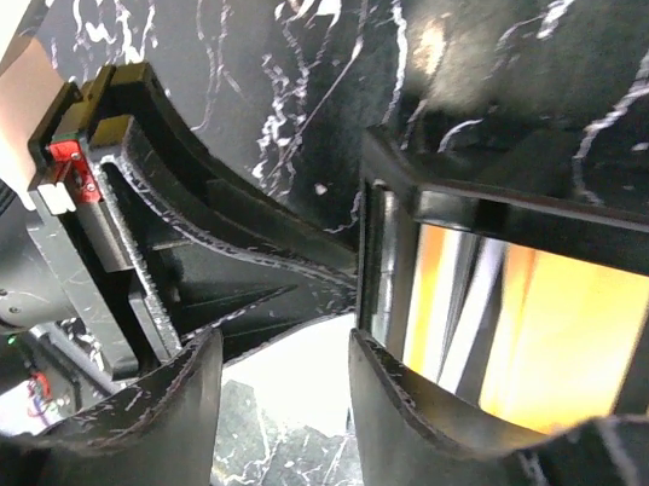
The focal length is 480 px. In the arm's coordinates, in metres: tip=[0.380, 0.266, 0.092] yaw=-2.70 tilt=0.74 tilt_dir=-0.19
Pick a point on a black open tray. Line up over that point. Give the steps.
Black open tray: at (383, 255)
Going straight down, the gripper lands at: (398, 257)
Offset right in the image: about 0.014 m (measured in the arm's xy plane; from this camera angle, the point appears left of the landing spot)
Offset up in the image: about 0.020 m
Image right, in the arm's axes = (cos(yaw), sin(yaw)) = (cos(-2.70), sin(-2.70)) = (-0.904, -0.427)
Image up, in the arm's axes = (-sin(yaw), cos(yaw)) = (0.427, -0.904)
Move = offset right * image right + offset up * image up = 0.014 * (-0.904, -0.427) + 0.020 * (0.427, -0.904) = (-0.004, -0.024) m
Target = tip + move = (0.380, 0.266) + (-0.004, -0.024) = (0.376, 0.242) m
Distance to move = sqrt((-0.004)^2 + (-0.024)^2) = 0.024 m
Already lined up (within 0.02 m)? 0.024 >= 0.02, so no
